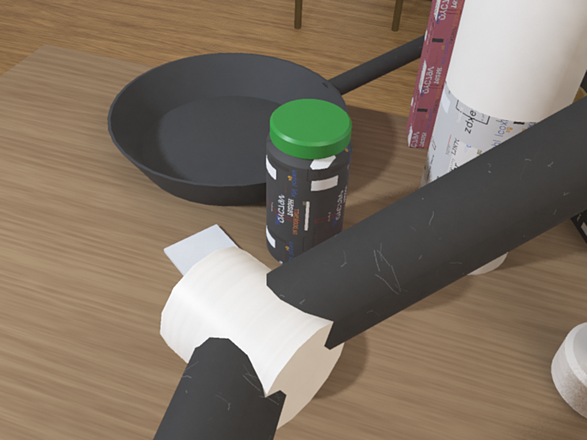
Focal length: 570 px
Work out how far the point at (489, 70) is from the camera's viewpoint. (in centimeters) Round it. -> 36 cm
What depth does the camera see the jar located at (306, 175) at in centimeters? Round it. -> 41 cm
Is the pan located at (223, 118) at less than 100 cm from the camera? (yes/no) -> yes
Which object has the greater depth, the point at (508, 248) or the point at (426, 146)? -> the point at (426, 146)
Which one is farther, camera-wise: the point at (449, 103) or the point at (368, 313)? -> the point at (449, 103)
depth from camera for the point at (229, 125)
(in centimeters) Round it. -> 63 cm
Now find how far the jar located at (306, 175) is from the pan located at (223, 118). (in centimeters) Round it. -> 26 cm
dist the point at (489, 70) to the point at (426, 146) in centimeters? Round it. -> 25 cm
